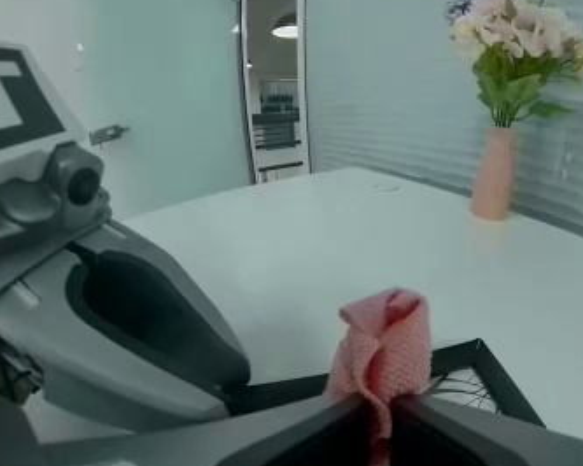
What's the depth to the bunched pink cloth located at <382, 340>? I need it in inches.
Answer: Around 4.0 inches.
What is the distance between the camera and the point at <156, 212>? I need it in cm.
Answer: Around 51.0 centimetres.
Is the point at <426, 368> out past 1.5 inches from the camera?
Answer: Yes.
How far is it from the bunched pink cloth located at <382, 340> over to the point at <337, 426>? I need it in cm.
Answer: Around 4.3 centimetres.
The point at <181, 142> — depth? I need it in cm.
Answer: Around 164.6 centimetres.
